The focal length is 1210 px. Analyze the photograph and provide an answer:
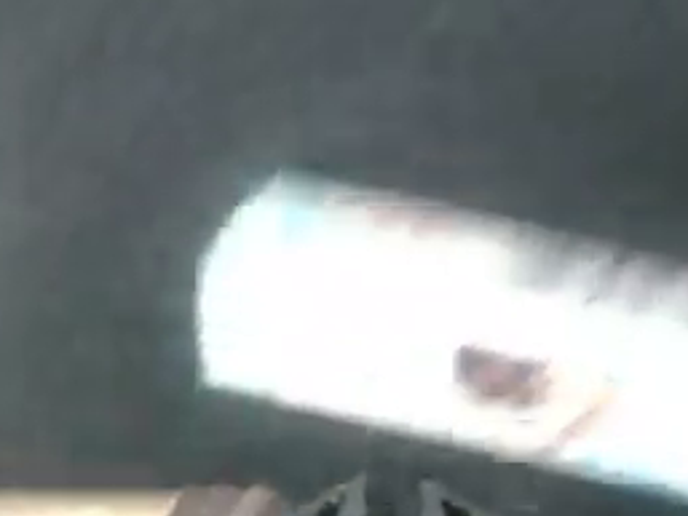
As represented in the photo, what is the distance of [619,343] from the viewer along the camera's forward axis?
0.129 m

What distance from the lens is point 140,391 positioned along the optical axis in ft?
0.510

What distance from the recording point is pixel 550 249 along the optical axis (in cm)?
12.6

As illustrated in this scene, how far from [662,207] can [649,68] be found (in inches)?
0.58

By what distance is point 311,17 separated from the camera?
0.120 metres

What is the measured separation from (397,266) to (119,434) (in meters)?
0.050

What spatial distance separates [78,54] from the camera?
0.430ft

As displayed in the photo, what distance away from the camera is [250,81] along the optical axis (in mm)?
126

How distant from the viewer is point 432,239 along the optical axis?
5.12 inches

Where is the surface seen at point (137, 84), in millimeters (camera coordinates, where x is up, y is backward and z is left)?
(18, -131, 21)

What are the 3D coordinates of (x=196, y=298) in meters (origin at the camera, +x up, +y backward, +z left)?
(-0.005, -0.144, 0.017)

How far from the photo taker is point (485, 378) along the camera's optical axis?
0.138m

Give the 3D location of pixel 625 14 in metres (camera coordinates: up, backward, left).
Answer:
(0.022, -0.110, -0.025)

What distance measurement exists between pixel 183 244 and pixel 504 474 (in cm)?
4.6

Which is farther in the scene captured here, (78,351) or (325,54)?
(78,351)

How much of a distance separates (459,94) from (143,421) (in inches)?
2.56

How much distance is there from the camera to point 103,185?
0.457 feet

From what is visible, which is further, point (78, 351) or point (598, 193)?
point (78, 351)

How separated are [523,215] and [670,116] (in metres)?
0.019
